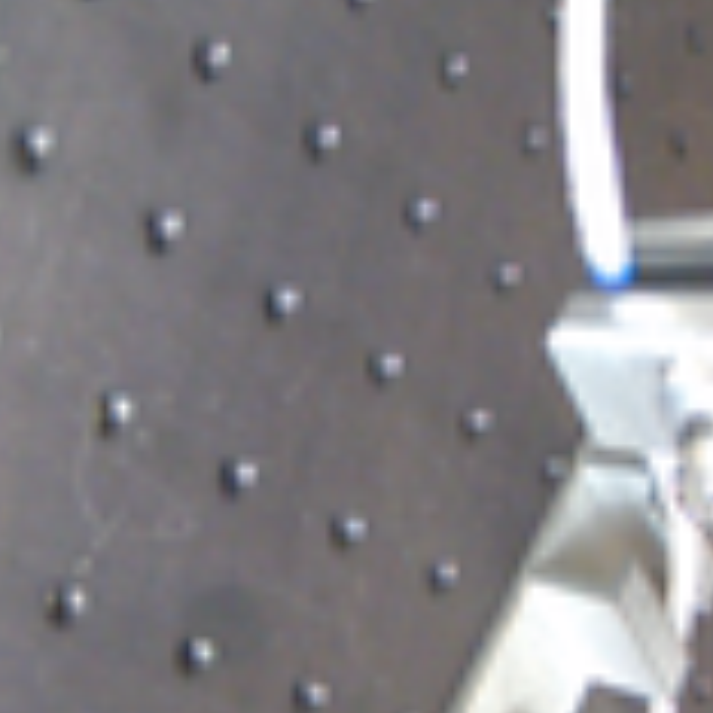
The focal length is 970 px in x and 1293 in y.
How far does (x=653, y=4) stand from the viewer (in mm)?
237

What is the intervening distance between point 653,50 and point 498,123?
59mm

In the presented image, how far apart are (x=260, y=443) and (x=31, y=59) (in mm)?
64

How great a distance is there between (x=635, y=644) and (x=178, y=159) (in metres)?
0.115

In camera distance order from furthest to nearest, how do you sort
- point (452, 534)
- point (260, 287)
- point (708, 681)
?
point (708, 681) → point (452, 534) → point (260, 287)

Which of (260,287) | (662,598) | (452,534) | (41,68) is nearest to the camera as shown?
(41,68)

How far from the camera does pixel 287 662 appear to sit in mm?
176

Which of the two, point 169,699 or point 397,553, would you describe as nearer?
point 169,699

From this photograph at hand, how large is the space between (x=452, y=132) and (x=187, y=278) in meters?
0.064

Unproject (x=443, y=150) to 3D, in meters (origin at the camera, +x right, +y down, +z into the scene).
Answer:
(0.018, -0.032, 0.196)

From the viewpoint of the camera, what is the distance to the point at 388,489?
0.619 feet

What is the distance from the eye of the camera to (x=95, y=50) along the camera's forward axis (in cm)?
15.5

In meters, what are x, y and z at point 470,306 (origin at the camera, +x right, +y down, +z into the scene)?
(0.024, -0.008, 0.201)

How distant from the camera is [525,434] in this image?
209 millimetres

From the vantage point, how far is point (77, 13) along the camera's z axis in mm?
153

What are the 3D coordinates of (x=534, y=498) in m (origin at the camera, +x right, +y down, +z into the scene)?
(0.039, 0.024, 0.211)

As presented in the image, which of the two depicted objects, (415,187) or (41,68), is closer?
(41,68)

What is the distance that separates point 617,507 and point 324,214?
0.277 feet

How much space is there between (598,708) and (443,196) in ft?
0.332

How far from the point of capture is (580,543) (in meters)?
0.206

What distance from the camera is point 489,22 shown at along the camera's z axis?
0.204 meters

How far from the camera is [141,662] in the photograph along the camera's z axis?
0.160 m
